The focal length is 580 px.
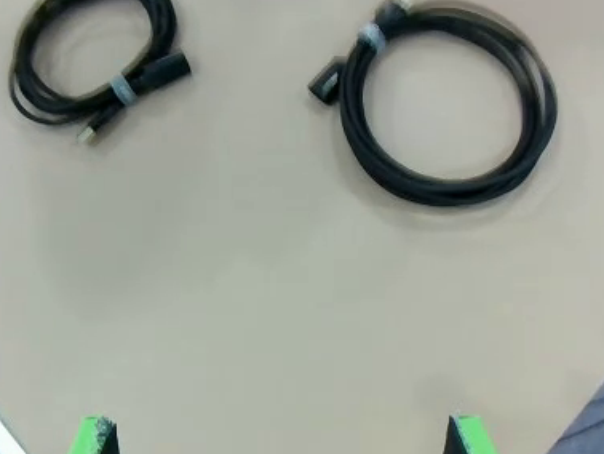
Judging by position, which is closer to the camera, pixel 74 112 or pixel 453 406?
pixel 453 406

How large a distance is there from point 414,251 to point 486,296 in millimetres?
54

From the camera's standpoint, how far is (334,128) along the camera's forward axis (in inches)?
15.15

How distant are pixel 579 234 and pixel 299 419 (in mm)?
220

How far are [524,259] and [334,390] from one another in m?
0.148

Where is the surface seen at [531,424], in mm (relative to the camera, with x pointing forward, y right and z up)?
(328, 146, -120)

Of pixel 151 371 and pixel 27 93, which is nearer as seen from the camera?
pixel 151 371

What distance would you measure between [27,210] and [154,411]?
6.78 inches

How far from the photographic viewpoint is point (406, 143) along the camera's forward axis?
37.9cm

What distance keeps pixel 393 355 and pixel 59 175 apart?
0.262 m

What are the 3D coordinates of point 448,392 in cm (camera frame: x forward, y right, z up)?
(33.6, 9.1, -9.9)

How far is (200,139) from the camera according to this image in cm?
38.8

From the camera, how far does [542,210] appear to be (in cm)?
36.2

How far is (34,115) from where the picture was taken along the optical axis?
1.290 feet

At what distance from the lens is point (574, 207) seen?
361 mm

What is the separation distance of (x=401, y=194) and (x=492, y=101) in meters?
0.101

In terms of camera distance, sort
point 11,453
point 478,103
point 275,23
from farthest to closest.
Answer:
1. point 11,453
2. point 275,23
3. point 478,103

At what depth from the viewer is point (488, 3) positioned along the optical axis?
405 mm

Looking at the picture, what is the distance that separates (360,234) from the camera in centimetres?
36.5

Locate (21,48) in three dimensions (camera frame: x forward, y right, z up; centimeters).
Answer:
(40.5, -21.7, 14.6)

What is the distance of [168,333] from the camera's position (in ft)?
1.164

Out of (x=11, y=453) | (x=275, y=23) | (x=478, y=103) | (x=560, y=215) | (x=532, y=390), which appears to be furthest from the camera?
(x=11, y=453)
